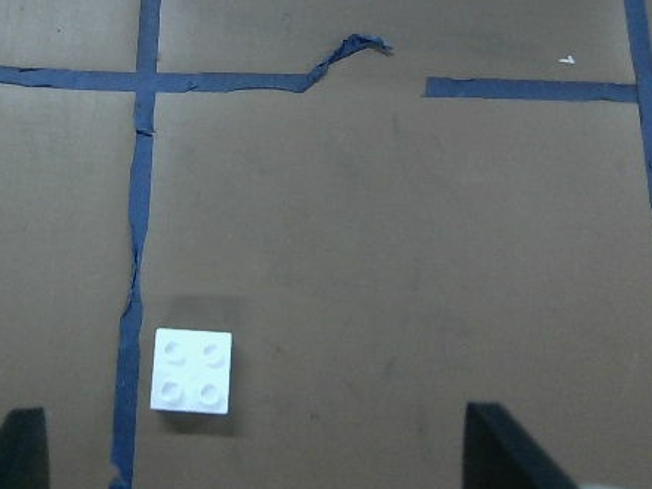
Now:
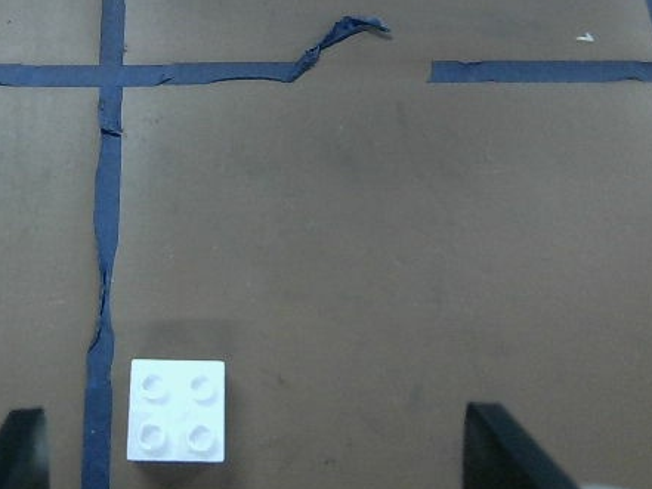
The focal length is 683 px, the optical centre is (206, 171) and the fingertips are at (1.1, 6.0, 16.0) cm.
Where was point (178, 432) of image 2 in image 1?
[191, 388]
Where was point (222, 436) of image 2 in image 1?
[227, 393]
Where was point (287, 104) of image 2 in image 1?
[297, 112]
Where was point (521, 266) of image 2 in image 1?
[489, 263]
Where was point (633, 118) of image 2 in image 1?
[602, 135]
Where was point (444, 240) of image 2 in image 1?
[424, 237]
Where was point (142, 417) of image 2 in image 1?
[163, 375]
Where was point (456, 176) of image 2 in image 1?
[439, 182]
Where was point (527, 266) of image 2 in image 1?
[494, 263]
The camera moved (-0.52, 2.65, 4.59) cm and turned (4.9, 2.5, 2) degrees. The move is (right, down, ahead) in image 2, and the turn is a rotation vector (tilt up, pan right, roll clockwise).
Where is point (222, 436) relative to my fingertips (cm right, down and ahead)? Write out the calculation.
In image 1: (227, 393)
Lens distortion: small
With the camera's turn undone = (227, 393) rotated by (-4.9, -2.5, -2) degrees = (206, 459)
Parallax in y = 459 − 436 = 23 px
Pixels from centre = 459 − 171 = 288 px
Depth = (focal length × move down − pixels from centre × move ahead) ÷ parallax = (683 × 2.65 − 288 × 4.59) ÷ 23 = (1809.95 − 1321.92) ÷ 23 = 488.03 ÷ 23 = 21.2 cm
Right of the camera = (x − centre x) × depth ÷ focal length = (222 − 206) × 21.2 ÷ 683 = 0.5 cm
Down from the camera = (y − centre y) × depth ÷ focal length = (436 − 171) × 21.2 ÷ 683 = 8.2 cm
Offset = (right, down, depth) − fingertips = (0.5, 8.2, 21.2) − (1.1, 6.0, 16.0) = (-0.6, 2.2, 5.2) cm
Between the fingers? no
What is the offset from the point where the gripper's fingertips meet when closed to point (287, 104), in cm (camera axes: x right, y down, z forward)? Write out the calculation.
In image 1: (297, 112)
Lens distortion: small
With the camera's turn undone = (297, 112) rotated by (-4.9, -2.5, -2) degrees = (265, 168)
Parallax in y = 168 − 104 = 64 px
Pixels from centre = 168 − 171 = -3 px
Depth = (focal length × move down − pixels from centre × move ahead) ÷ parallax = (683 × 2.65 − (-3) × 4.59) ÷ 64 = (1809.95 − (-13.77)) ÷ 64 = 1823.72 ÷ 64 = 28.5 cm
Right of the camera = (x − centre x) × depth ÷ focal length = (287 − 206) × 28.5 ÷ 683 = 3.4 cm
Down from the camera = (y − centre y) × depth ÷ focal length = (104 − 171) × 28.5 ÷ 683 = -2.8 cm
Offset = (right, down, depth) − fingertips = (3.4, -2.8, 28.5) − (1.1, 6.0, 16.0) = (2.3, -8.8, 12.5) cm
Between the fingers? no
